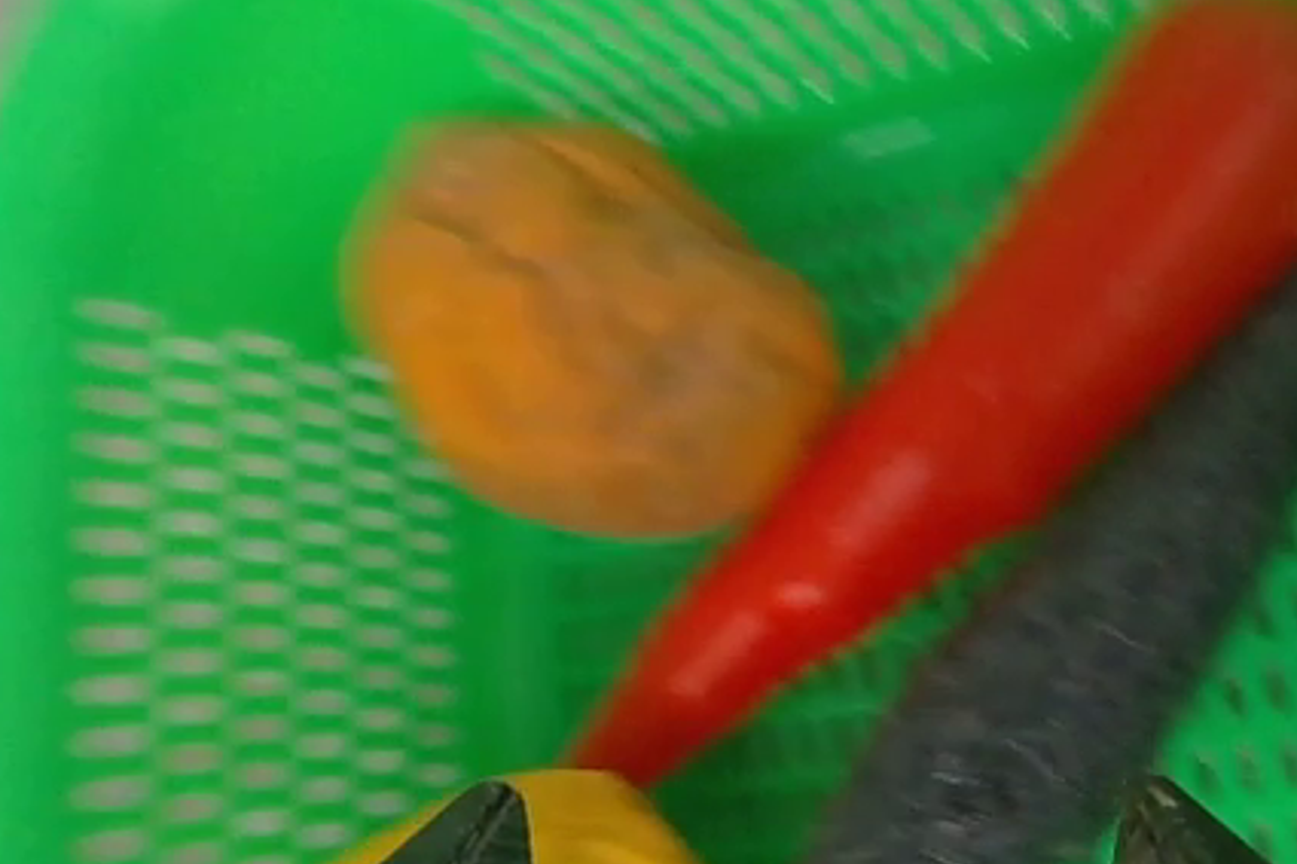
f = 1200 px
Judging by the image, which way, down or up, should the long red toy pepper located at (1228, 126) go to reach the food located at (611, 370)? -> down
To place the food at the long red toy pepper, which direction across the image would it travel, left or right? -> right
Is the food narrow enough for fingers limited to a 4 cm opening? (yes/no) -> no
